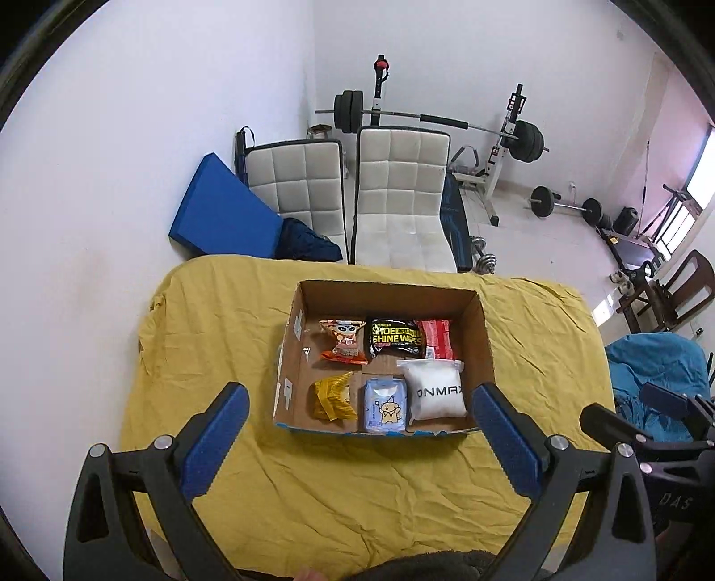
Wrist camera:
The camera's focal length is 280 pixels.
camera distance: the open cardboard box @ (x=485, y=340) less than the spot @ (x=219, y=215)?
yes

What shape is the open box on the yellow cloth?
The box is rectangular.

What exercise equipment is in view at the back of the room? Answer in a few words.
barbells, a barbell rack, a treadmill

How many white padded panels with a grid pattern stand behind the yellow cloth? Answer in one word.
Two

